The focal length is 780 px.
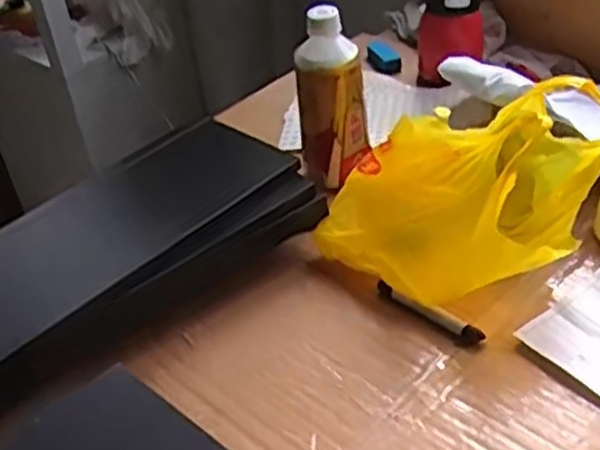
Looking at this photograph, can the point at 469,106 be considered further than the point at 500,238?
Yes

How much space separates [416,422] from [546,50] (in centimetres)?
64.7

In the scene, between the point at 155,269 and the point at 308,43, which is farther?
the point at 308,43

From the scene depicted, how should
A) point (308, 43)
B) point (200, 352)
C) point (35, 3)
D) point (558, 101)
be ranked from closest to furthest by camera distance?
point (200, 352), point (308, 43), point (558, 101), point (35, 3)

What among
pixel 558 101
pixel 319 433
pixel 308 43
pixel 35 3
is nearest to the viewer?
pixel 319 433

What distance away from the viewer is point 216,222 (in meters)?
0.649

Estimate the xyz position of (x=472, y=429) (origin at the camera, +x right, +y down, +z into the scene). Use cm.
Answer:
(12.7, 15.0, 57.1)

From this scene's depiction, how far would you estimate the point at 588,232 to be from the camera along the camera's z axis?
0.736 m

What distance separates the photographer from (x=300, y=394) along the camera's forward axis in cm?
60.9

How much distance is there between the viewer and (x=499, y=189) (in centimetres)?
58.1

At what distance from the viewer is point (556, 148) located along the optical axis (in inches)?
26.09

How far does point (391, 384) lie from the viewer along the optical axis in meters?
0.611

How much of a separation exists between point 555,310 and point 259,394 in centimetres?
25.5

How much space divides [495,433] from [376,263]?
0.192 m

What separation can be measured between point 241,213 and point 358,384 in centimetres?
17.4

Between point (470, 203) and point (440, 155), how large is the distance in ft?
0.179

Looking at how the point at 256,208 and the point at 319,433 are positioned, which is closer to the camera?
the point at 319,433

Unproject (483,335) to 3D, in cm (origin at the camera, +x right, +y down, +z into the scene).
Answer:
(15.0, 9.0, 63.6)

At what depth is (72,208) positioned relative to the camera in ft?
2.402

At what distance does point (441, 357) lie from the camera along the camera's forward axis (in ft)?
2.058

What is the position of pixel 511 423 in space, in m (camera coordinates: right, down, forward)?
(0.155, 0.146, 0.572)

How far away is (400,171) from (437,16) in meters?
0.324

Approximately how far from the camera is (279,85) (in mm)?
970
